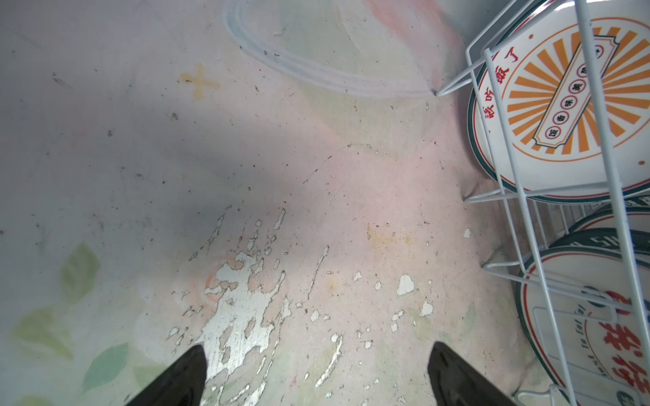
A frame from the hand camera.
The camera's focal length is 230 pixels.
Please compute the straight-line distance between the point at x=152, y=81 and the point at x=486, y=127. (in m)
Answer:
As the crow flies, the point at x=152, y=81 to the point at x=486, y=127 is 0.309 metres.
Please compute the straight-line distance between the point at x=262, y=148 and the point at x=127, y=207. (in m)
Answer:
As the crow flies, the point at x=262, y=148 to the point at x=127, y=207 is 0.095 metres.
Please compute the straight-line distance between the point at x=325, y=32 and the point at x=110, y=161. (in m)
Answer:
As the crow flies, the point at x=325, y=32 to the point at x=110, y=161 is 0.191 metres.
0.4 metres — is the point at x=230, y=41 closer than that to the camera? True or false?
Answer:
true
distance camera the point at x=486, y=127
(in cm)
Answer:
The point at x=486, y=127 sits 24.6 centimetres from the camera.
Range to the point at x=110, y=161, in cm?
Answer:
From the lens, the point at x=110, y=161 is about 14.2 centimetres away.
